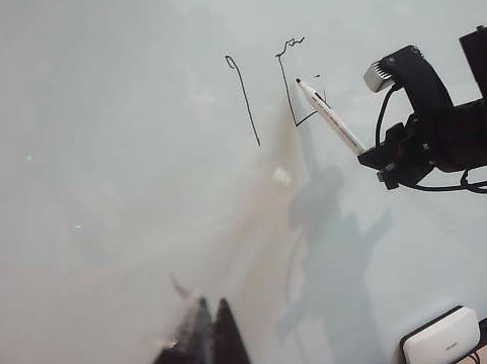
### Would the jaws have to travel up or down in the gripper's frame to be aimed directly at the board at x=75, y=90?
down

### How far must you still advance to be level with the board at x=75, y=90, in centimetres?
37.9 centimeters

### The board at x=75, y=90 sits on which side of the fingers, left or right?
left

